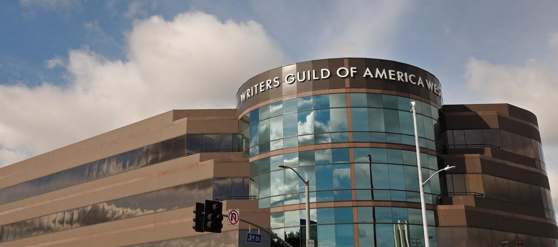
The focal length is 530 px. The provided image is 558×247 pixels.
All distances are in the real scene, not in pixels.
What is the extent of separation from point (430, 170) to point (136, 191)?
2556cm

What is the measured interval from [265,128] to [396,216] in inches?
491

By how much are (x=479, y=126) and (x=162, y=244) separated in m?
29.4

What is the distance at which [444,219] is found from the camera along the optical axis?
131ft

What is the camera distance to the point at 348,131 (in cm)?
4038

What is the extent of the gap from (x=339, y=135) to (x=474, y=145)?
14.2 metres

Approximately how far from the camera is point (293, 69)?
43.2 m

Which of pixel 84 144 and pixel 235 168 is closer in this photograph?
pixel 235 168

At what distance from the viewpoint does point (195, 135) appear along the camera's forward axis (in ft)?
153

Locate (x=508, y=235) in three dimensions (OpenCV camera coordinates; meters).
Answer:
(18.31, 8.94, 42.38)

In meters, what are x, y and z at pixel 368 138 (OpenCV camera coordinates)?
(6.77, 1.16, 40.19)

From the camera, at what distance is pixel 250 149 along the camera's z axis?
4419 cm

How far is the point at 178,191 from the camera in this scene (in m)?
44.8

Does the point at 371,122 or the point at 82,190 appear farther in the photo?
the point at 82,190

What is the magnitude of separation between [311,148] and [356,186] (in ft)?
14.6

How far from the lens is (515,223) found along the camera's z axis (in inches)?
1710

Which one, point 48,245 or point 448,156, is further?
point 48,245

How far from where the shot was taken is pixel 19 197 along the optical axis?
2368 inches

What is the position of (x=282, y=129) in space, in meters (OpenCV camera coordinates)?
(0.31, 0.44, 41.91)

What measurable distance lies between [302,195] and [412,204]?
8109 mm

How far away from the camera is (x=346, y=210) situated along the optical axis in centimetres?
3825
